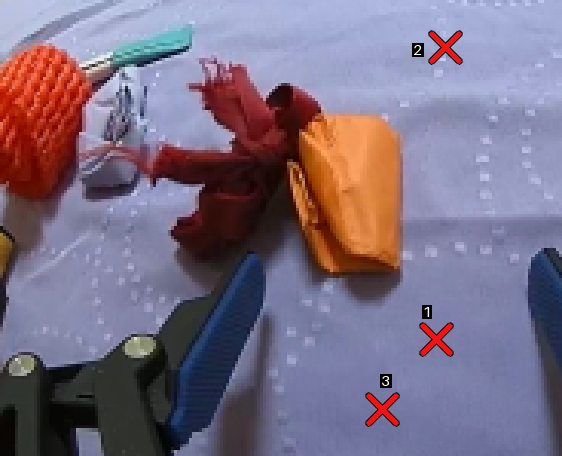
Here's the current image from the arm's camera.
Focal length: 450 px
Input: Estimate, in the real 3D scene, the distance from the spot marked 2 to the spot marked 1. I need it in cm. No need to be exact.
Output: 12 cm
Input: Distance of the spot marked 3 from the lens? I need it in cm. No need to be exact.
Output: 11 cm
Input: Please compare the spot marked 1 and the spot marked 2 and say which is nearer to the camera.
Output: the spot marked 1
